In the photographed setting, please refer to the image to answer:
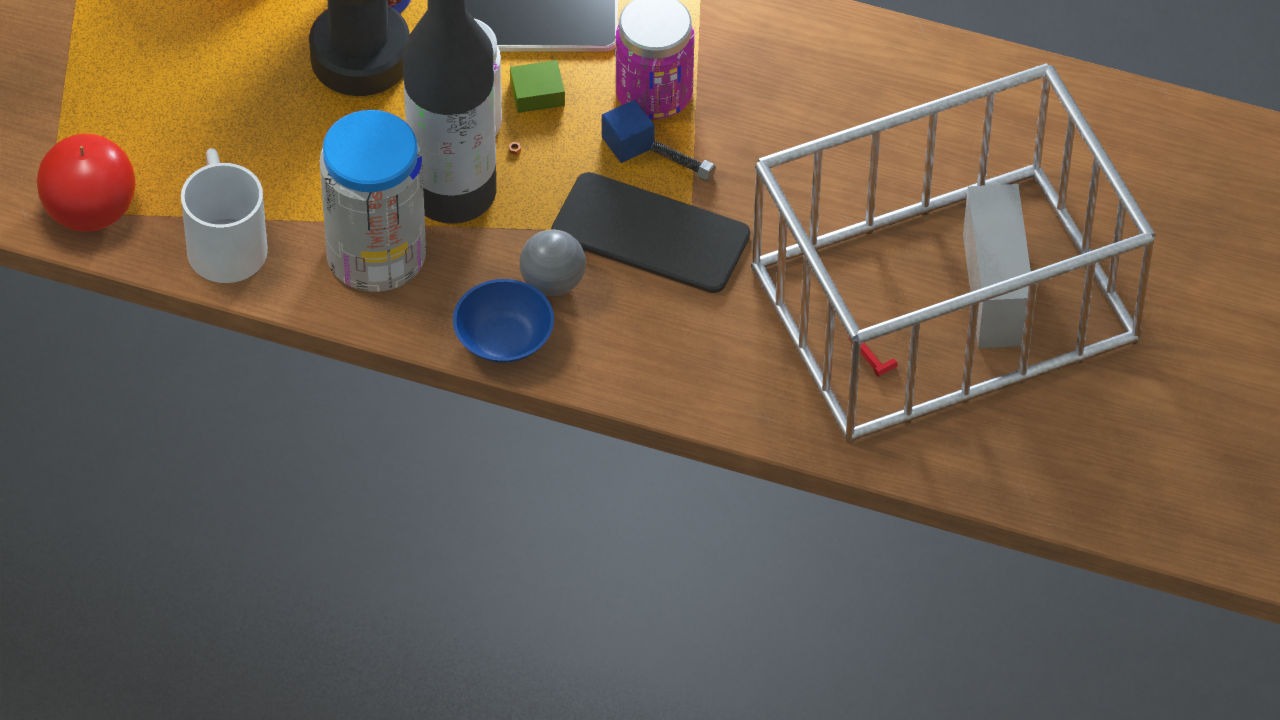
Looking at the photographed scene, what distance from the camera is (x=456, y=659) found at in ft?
15.606

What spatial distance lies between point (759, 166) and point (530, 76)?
0.307 m

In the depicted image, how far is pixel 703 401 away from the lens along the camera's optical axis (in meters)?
4.183

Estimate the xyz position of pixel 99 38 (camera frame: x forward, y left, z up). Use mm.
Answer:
(4409, 479, 285)

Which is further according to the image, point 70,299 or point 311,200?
point 70,299

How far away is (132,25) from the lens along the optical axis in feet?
14.496

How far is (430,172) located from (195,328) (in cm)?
80.1

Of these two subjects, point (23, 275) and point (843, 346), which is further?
point (23, 275)

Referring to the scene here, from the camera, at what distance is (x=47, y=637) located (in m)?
4.768

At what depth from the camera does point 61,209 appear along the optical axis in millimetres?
4236

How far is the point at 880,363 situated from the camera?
419.8 cm

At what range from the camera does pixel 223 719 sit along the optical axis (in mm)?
4715

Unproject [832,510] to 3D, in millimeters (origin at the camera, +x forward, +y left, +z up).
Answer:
(4861, -188, -147)

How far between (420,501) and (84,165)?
75.0 centimetres

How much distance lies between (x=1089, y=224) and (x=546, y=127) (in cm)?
48.8

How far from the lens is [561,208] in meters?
4.293

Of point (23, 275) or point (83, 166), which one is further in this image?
point (23, 275)
